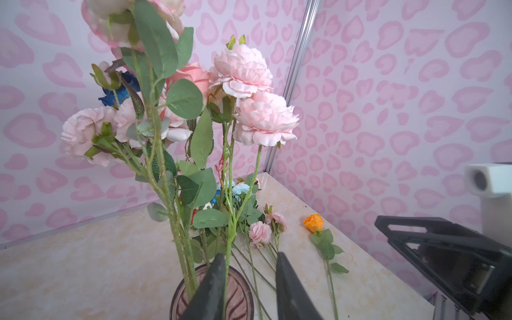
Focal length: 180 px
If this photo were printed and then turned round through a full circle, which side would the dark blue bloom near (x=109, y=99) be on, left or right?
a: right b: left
b
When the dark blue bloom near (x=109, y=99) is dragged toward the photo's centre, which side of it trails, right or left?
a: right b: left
b
